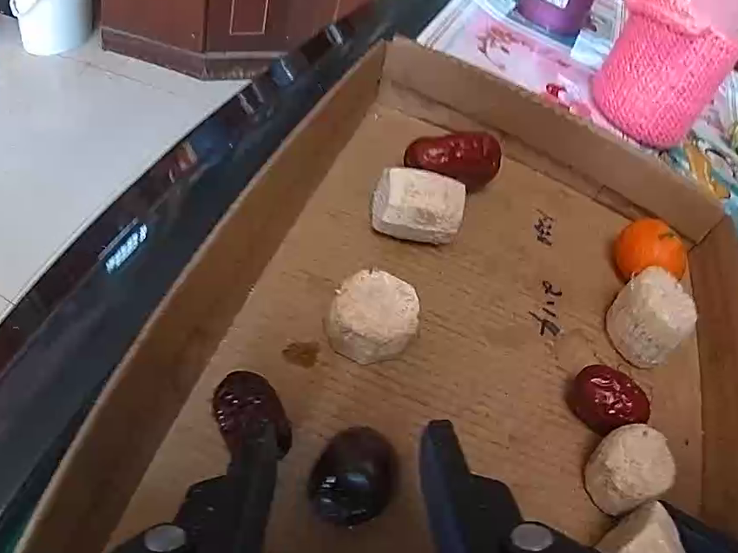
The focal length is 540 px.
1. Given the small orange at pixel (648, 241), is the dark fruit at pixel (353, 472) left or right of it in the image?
Left
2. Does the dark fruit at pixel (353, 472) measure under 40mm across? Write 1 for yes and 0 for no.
1
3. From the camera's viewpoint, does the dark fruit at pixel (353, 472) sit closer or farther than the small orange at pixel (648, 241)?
Closer
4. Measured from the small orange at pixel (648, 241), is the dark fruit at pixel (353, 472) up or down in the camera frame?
Down
